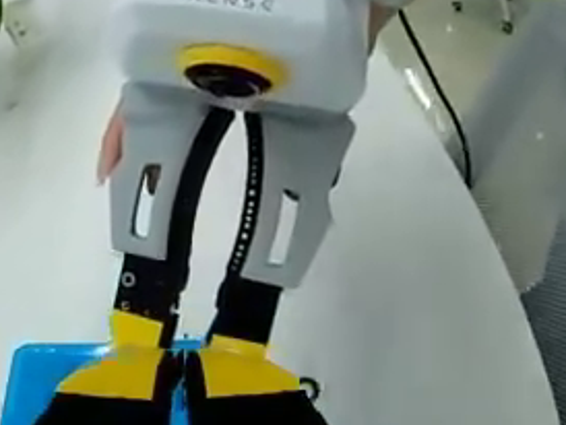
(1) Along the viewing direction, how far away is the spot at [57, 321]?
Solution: 29.3 centimeters
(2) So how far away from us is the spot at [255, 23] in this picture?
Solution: 9.0 centimeters
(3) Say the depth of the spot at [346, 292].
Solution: 31.1 centimeters
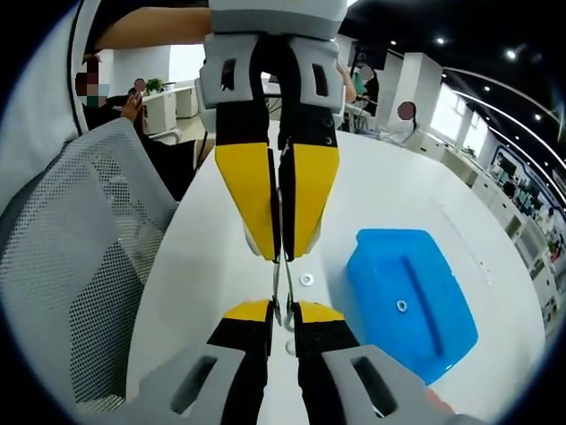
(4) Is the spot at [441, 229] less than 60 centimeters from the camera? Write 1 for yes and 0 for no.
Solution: 1
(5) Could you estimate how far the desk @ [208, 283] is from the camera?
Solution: 17.3 centimeters
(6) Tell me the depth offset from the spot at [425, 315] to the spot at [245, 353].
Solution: -10.4 centimeters
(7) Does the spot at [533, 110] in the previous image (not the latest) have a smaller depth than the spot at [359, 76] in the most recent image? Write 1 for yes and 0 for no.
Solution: 1
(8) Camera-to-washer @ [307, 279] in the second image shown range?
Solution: 19.3 centimeters
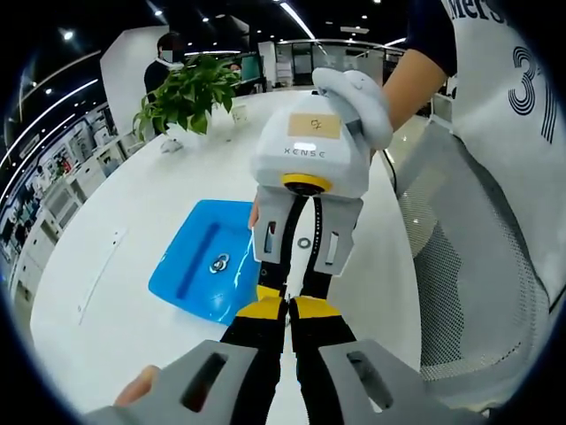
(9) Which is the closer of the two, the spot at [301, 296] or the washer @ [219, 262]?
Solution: the spot at [301, 296]
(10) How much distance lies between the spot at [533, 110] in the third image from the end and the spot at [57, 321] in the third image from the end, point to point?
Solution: 42.2 centimeters
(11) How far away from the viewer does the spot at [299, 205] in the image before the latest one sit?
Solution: 7.3 centimeters
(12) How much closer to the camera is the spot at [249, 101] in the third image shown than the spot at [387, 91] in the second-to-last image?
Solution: 200.3 centimeters
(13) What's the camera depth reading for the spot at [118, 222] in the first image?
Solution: 15.4 centimeters
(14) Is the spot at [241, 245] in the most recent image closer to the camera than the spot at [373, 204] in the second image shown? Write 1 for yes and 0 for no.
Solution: 1
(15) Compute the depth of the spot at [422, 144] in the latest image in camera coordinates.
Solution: 28.3 centimeters
